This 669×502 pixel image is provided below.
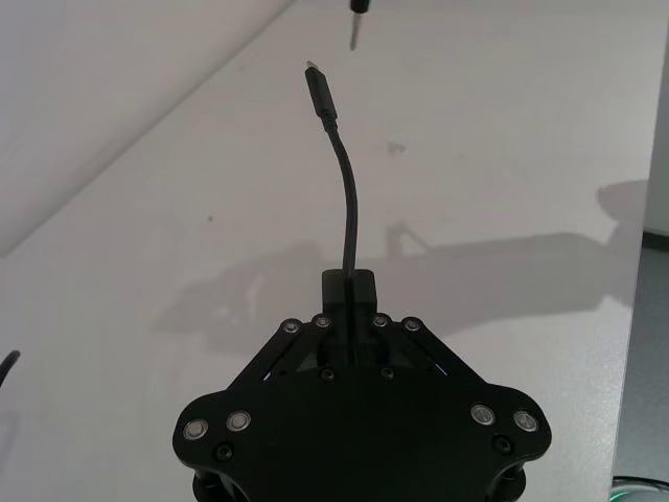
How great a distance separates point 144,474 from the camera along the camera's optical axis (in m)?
0.23

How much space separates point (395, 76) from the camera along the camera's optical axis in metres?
0.52

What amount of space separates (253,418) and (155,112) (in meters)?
0.48

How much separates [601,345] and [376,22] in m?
0.55

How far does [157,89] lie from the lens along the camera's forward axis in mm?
482

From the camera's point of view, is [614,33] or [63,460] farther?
[614,33]

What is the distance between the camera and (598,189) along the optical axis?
362 millimetres

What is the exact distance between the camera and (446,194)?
375 mm

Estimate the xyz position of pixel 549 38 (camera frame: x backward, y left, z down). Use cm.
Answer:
(-55.9, -29.6, -29.5)

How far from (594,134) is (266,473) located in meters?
0.46

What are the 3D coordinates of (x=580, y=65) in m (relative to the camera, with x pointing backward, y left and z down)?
(-0.505, -0.307, -0.232)

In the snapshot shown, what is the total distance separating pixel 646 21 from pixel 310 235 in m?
0.59

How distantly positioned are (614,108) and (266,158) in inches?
14.92

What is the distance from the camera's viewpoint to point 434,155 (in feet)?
1.35

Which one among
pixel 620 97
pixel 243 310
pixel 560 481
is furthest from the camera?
pixel 620 97

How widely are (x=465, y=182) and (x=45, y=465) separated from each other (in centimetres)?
37.4

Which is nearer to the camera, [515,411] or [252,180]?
[515,411]

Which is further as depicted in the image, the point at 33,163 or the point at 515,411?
the point at 33,163

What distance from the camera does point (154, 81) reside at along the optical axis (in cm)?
47.5

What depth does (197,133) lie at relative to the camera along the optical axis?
475 mm

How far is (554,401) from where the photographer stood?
24.9cm

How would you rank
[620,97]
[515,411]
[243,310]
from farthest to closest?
[620,97], [243,310], [515,411]

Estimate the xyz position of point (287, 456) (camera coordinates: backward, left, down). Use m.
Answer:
(-0.087, 0.010, 0.043)
